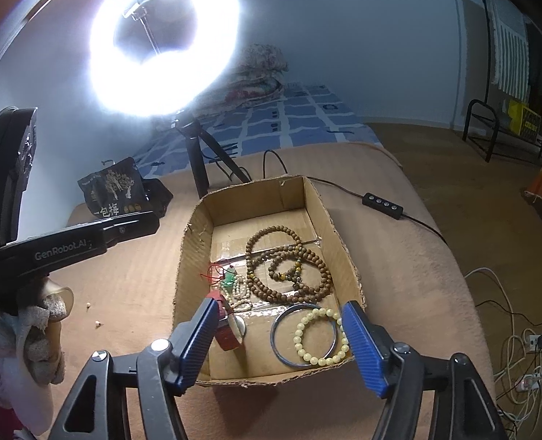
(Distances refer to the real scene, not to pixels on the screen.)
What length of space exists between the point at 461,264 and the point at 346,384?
2.348ft

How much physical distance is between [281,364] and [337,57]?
1682mm

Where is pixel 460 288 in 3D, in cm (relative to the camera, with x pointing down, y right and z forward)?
(8.5, 25.7, 21.0)

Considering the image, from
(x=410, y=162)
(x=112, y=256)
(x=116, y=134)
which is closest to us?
(x=112, y=256)

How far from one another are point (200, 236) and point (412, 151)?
4.498 feet

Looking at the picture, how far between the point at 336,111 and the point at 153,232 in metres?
0.856

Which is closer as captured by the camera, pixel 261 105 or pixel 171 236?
pixel 171 236

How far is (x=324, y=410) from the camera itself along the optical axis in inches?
6.02

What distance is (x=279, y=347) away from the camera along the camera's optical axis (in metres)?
0.206

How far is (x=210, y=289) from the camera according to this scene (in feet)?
0.916

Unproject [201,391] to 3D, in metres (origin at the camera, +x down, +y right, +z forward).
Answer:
(0.185, -0.079, 0.183)

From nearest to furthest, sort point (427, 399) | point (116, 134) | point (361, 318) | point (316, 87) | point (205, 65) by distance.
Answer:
1. point (361, 318)
2. point (427, 399)
3. point (205, 65)
4. point (116, 134)
5. point (316, 87)

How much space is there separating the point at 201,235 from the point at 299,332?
194 mm

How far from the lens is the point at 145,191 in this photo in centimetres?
39.3

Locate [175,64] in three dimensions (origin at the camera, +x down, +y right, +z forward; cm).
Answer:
(-22.4, -13.5, 23.9)

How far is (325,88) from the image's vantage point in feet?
3.827

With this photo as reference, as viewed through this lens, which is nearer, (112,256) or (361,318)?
(361,318)

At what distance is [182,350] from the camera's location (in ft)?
0.225

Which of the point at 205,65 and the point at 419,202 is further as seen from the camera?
the point at 419,202

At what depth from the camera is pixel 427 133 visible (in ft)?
4.360

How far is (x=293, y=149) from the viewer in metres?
0.537

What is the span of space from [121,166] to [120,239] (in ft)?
1.052

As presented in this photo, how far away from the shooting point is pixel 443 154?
1.088 meters
